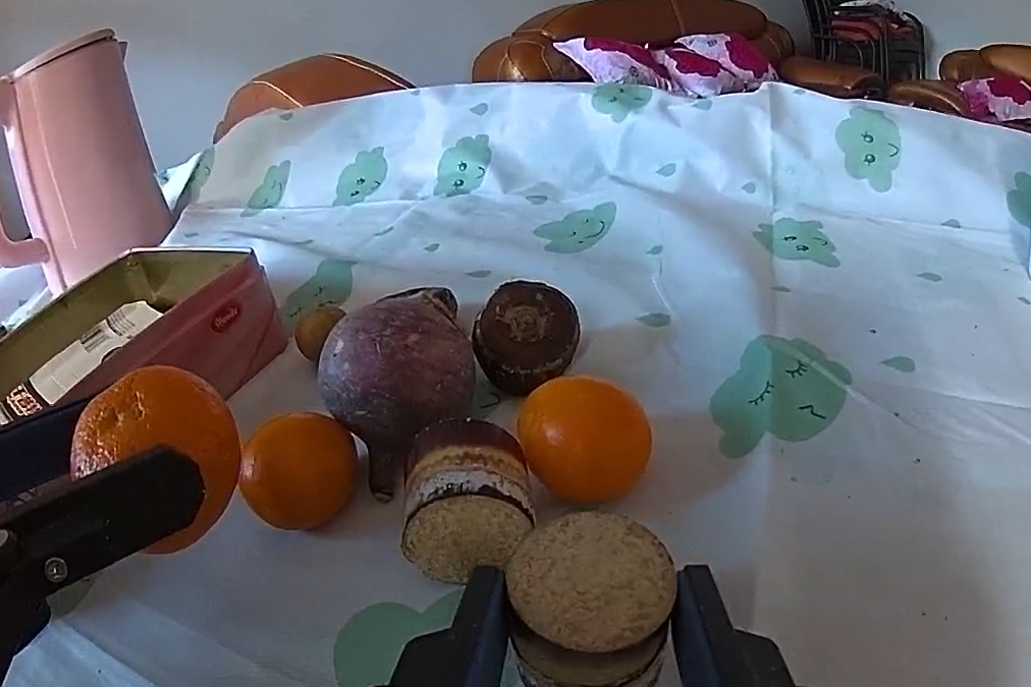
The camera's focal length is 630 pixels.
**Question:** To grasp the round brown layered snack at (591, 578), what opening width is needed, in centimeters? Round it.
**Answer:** Around 3 centimeters across.

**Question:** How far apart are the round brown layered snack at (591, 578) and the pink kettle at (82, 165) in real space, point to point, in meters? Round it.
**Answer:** It comes to 0.55 meters.

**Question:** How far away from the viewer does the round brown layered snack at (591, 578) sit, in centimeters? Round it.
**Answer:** 12 centimeters, roughly.

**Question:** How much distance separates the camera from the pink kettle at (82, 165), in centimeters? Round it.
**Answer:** 36 centimeters from the camera.

